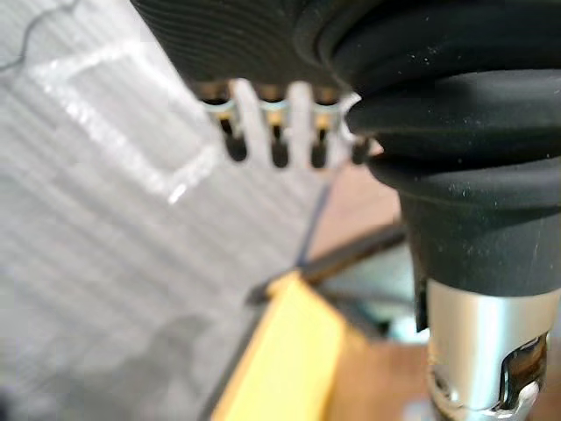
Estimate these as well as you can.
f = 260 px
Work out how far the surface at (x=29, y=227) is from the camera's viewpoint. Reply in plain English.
From the lens, the surface at (x=29, y=227) is about 43 cm away.
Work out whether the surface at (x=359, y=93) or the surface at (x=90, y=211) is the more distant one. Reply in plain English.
Comparing how far the surface at (x=359, y=93) and the surface at (x=90, y=211) are from the camera, the farther is the surface at (x=90, y=211).
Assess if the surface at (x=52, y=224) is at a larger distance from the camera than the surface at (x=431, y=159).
yes
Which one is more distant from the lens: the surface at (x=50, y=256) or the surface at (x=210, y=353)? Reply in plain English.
Of the surface at (x=50, y=256) and the surface at (x=210, y=353), the one sitting further away is the surface at (x=210, y=353).
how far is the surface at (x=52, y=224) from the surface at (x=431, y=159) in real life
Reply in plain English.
The 3D distance between the surface at (x=431, y=159) and the surface at (x=52, y=224) comes to 59 cm.
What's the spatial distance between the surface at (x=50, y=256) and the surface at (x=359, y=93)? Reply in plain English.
The surface at (x=50, y=256) and the surface at (x=359, y=93) are 56 cm apart.
